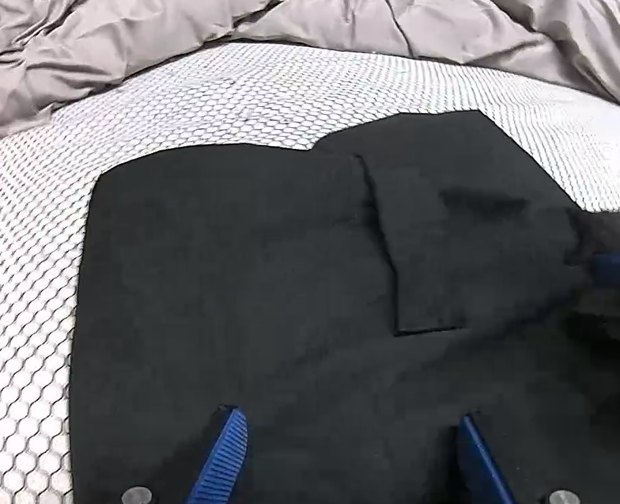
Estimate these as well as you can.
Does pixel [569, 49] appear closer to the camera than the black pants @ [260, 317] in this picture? No
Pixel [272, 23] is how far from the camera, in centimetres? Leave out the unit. 52.2
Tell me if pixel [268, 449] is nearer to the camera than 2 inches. No
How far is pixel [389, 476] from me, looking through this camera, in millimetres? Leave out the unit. 106
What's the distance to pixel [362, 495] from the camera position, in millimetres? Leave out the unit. 103
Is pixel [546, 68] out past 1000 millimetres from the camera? No
